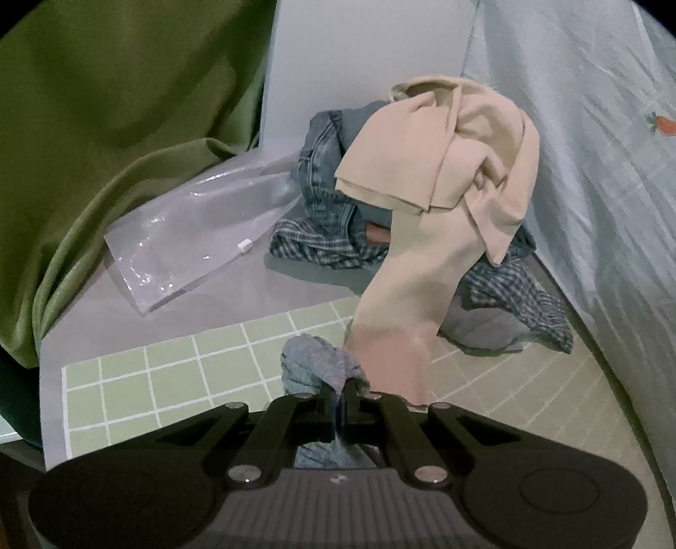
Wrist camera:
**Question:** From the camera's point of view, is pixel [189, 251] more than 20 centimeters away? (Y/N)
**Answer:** Y

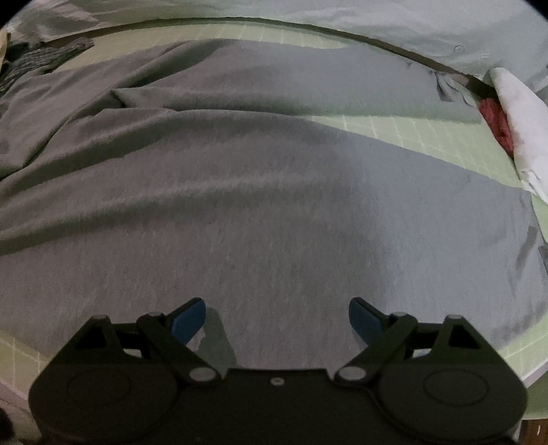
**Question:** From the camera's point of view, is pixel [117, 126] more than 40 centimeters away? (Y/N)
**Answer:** N

